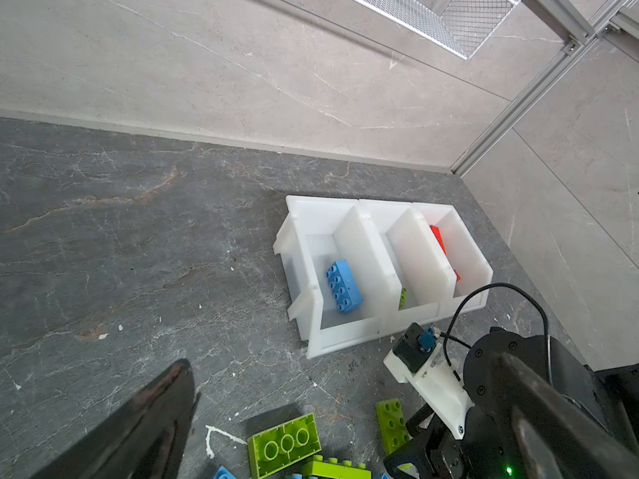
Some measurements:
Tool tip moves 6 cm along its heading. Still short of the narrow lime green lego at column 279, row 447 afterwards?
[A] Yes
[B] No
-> [A] Yes
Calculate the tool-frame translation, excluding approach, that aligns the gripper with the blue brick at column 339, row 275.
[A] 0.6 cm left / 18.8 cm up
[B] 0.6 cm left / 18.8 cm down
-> [B] 0.6 cm left / 18.8 cm down
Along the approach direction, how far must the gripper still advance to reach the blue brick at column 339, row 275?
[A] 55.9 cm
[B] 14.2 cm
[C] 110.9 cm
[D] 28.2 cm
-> [D] 28.2 cm
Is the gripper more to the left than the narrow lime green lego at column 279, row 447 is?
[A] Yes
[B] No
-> [B] No
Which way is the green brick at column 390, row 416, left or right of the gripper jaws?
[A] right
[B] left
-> [A] right
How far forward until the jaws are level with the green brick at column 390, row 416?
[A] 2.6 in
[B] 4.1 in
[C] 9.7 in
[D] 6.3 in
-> [D] 6.3 in
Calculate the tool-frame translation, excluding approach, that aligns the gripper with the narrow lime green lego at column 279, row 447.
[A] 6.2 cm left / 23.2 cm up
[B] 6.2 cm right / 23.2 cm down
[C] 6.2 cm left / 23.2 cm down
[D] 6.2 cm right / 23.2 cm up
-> [C] 6.2 cm left / 23.2 cm down
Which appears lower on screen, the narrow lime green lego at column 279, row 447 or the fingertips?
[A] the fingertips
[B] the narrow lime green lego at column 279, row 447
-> [B] the narrow lime green lego at column 279, row 447
